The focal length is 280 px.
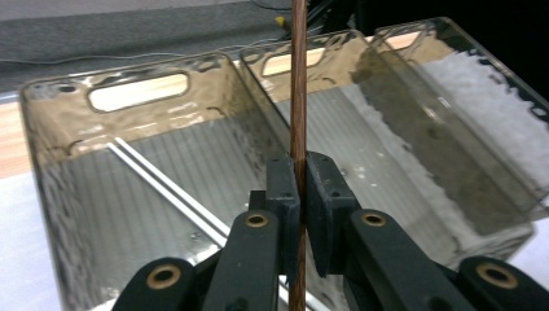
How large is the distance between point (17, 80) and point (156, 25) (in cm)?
55.5

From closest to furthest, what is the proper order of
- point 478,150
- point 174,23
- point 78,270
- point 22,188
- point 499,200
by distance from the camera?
point 78,270
point 22,188
point 499,200
point 478,150
point 174,23

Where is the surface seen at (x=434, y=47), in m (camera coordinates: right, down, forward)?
(0.245, -0.166, 0.426)

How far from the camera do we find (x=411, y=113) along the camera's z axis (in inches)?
11.79

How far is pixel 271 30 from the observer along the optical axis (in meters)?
1.417

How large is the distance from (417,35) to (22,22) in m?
1.394

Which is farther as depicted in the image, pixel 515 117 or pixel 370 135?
pixel 515 117

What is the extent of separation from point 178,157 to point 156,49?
1.072 metres

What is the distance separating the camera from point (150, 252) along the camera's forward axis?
22.2 cm

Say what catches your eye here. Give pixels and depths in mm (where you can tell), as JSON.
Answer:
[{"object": "bin", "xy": [58, 123], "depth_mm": 231}, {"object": "chopstick", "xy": [298, 78]}]

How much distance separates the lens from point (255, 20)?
1.430 metres

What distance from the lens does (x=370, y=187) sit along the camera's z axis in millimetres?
306

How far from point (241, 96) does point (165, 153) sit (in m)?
0.091

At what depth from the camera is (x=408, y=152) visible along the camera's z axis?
0.317 m

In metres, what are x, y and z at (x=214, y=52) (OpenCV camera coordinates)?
(-0.053, -0.092, 0.249)

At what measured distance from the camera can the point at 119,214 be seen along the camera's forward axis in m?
0.231

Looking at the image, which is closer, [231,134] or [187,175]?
[187,175]

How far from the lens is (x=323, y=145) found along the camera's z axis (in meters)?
0.318
